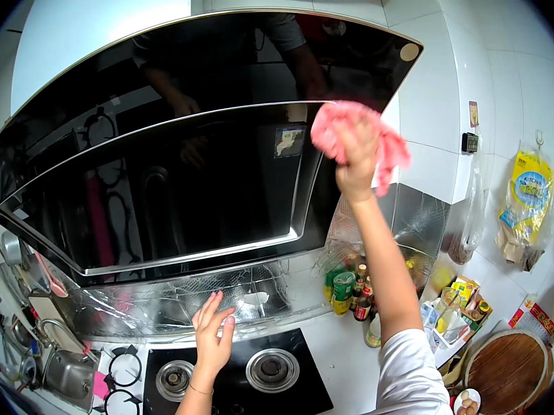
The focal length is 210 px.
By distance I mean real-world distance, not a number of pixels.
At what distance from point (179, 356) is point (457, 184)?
4.032 feet

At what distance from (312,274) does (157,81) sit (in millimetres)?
877

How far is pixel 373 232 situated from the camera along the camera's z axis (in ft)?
1.073

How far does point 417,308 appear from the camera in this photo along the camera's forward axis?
0.269 metres

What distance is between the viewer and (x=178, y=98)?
0.490 metres

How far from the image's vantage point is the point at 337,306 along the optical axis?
31.44 inches

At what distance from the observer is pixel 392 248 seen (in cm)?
31.7

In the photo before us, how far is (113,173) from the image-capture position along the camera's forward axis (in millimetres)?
904

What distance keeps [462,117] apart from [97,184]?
1.612 metres

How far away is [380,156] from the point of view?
305mm

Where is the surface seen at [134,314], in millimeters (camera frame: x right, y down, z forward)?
(-637, 472, 701)

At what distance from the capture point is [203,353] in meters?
0.300

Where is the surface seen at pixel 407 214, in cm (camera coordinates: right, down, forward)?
(51.4, 2.4, 72.9)

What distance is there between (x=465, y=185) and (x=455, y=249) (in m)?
0.226

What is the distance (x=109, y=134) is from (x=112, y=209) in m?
0.414

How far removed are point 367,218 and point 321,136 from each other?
0.512ft

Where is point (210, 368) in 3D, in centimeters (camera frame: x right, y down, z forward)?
(-12.0, 29.1, 29.0)

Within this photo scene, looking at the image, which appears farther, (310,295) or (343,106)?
(310,295)

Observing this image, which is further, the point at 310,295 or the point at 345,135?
the point at 310,295

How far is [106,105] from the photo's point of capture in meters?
0.743
